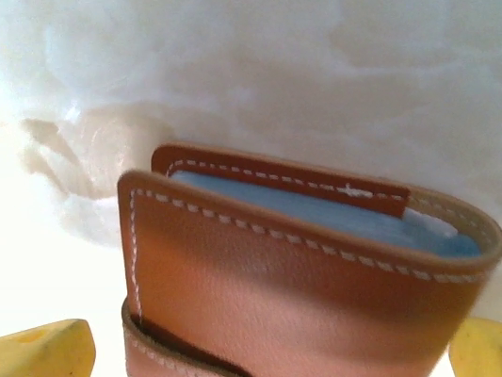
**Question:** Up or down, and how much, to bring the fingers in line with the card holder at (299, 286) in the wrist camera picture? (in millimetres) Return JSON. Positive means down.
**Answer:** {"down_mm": -29}

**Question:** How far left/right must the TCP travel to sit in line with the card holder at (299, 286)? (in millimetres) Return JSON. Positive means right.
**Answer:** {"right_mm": 4}

